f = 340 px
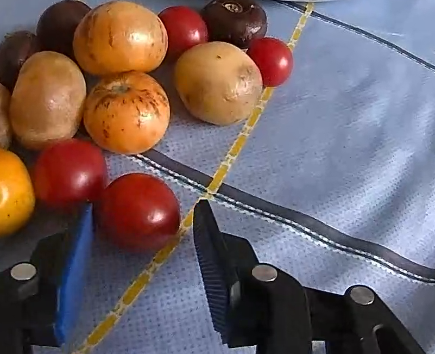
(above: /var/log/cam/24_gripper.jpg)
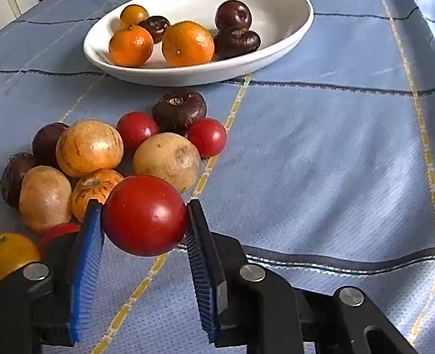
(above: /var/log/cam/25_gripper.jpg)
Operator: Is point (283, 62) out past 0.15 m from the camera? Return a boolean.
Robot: True
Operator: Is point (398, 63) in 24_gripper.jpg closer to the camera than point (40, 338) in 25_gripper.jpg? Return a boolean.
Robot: False
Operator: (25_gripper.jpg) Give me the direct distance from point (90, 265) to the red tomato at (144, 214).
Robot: 0.027 m
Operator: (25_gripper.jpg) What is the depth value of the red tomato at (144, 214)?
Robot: 0.111 m
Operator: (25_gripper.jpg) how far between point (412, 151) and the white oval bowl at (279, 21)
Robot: 0.220 m
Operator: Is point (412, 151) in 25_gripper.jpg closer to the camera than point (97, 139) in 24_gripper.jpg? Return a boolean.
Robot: False
